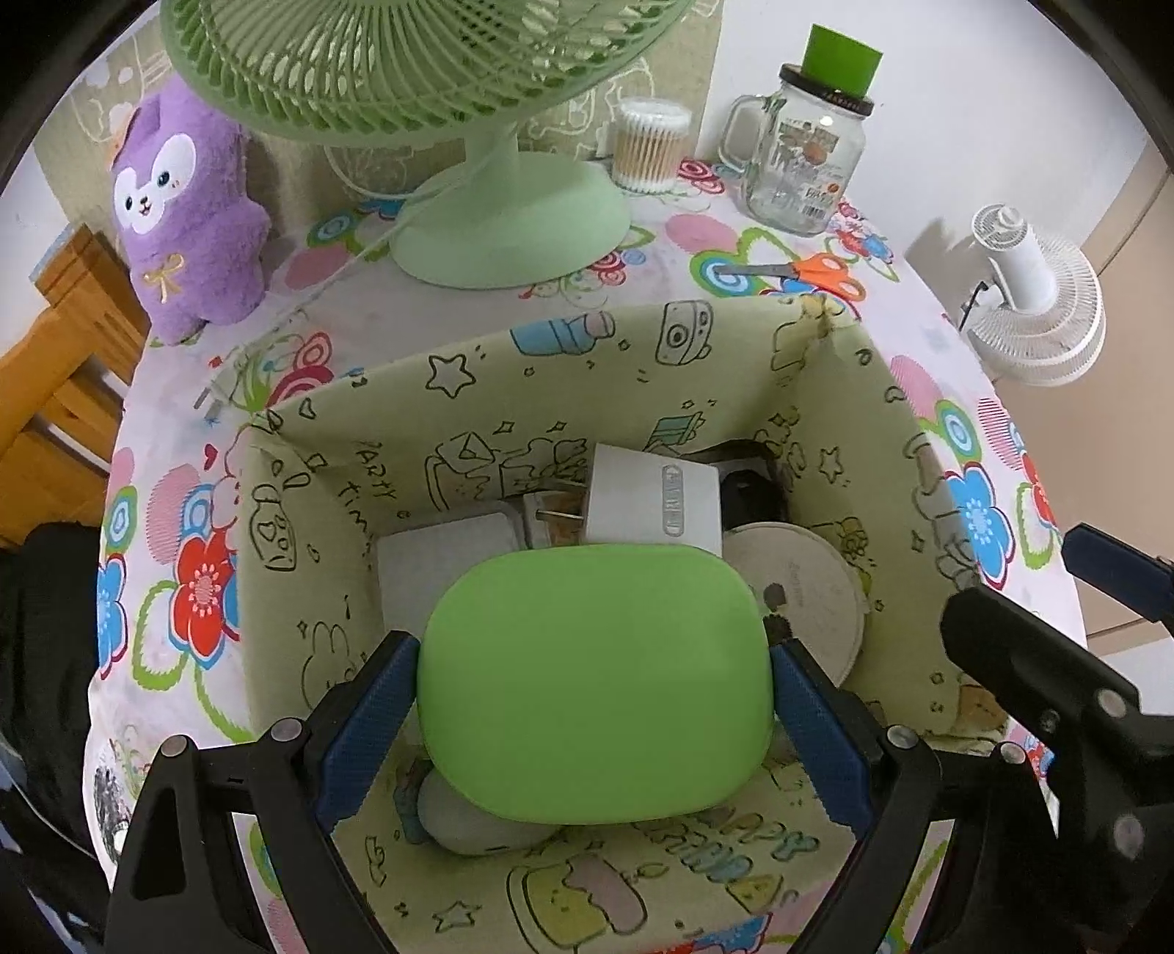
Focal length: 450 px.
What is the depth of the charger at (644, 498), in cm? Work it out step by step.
True size ≈ 4.5 cm
Opposite edges: (588, 492), (719, 506)
Size in the image = √((719 − 588)² + (506 − 492)²) = 132 px
Depth = focal length × true size ÷ size in the image = 450 × 4.5 ÷ 132 = 15.3 cm
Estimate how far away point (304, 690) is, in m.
0.09
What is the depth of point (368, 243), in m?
0.27
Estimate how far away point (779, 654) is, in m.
0.10
